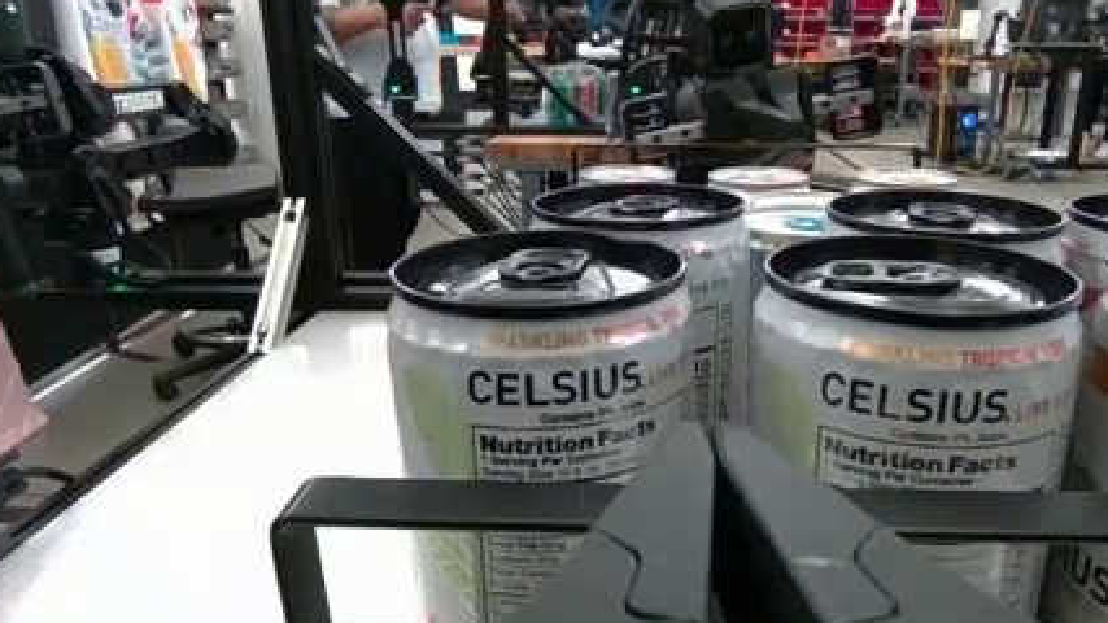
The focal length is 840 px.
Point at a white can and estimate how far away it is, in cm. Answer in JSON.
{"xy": [917, 333], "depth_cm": 13.3}
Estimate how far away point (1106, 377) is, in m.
0.151
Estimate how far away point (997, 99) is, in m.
5.033
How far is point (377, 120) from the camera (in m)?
0.787
